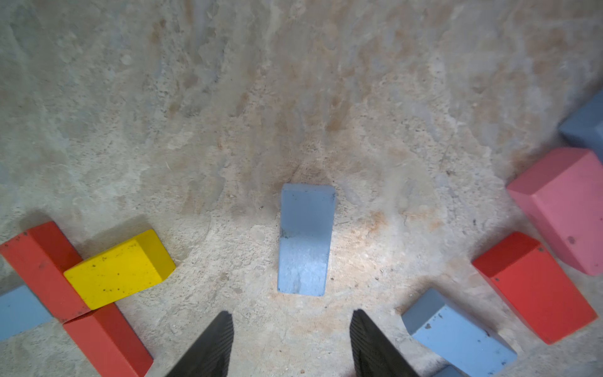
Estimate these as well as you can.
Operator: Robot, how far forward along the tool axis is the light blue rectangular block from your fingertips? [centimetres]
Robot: 2.7 cm
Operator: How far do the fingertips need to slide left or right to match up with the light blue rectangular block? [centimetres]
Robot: right by 0.6 cm
